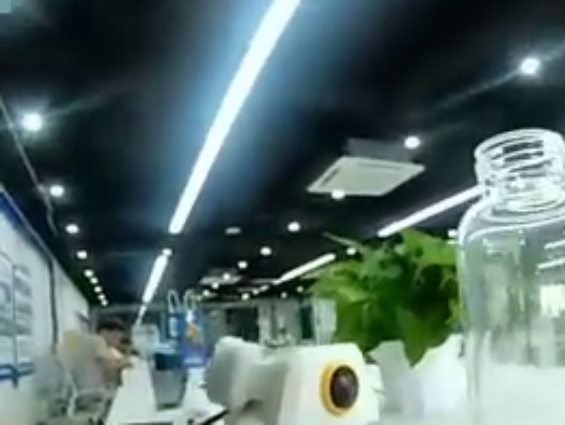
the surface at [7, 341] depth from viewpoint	351 cm.
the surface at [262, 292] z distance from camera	554 cm.
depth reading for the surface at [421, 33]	281 cm.
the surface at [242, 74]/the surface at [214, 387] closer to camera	The surface at [214, 387].
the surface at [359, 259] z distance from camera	75 cm.
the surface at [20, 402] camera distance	358 cm.
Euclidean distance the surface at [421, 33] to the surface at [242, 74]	121 cm.
